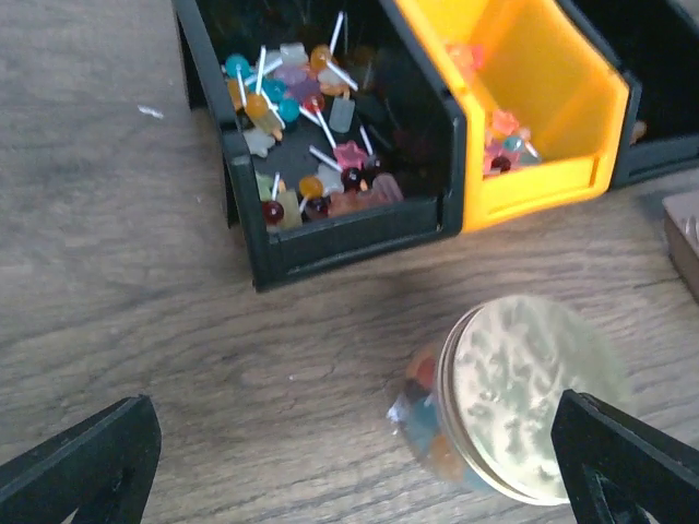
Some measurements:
**Question:** In this picture, how far from the camera is the point at <651, 321>? Report lengths in centimeters.
**Answer:** It's roughly 28.6cm from the lens.

**Question:** distance camera the point at <568, 241>
Report lengths in centimeters.
**Answer:** Estimated at 30.0cm.

**Question:** Estimate how far from the lens the point at <73, 388> is. Report lengths in centimeters.
**Answer:** Roughly 19.5cm.

**Question:** Can you see whether the point at <191, 275> or the point at <573, 300> is farther from the camera?
**Answer:** I think the point at <573, 300>.

**Question:** Tell me the distance from the camera to the point at <537, 429>. Report lengths in centimeters.
**Answer:** I'd estimate 16.4cm.

**Question:** Check whether the distance from the camera to the point at <67, 335> exceeds 10cm. Yes or no?
**Answer:** Yes

